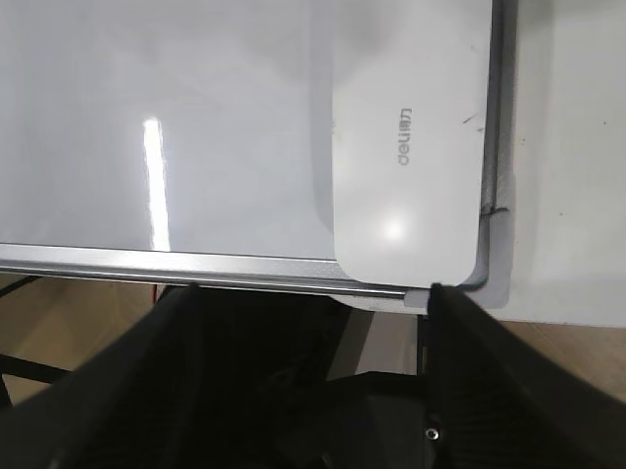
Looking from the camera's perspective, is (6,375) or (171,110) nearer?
(171,110)

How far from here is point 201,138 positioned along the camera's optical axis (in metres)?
0.253

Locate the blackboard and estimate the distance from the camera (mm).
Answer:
[195,126], 252 mm

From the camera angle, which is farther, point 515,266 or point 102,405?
point 515,266

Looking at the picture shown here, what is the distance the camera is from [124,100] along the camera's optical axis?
259 mm

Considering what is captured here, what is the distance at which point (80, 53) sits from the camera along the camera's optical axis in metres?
0.259

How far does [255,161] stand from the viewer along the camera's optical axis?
248 mm

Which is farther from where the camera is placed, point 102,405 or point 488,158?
point 488,158

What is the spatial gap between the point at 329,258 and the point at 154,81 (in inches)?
5.10

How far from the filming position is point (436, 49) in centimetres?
18.5

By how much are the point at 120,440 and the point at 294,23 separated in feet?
0.659

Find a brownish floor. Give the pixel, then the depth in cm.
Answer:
(580, 344), 97.2 cm

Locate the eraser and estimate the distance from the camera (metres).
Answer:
(412, 176), 0.197 metres

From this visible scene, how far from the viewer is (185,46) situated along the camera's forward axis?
9.55 inches

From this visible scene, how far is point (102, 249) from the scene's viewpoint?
284 mm

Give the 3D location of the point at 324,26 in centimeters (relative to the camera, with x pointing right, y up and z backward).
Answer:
(0.5, 9.7, -22.3)

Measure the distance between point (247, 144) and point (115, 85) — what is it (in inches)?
3.15

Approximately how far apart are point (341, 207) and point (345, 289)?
0.053 metres

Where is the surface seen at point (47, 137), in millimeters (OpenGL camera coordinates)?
(-151, 55, -277)

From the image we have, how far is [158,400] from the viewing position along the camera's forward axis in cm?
9.3
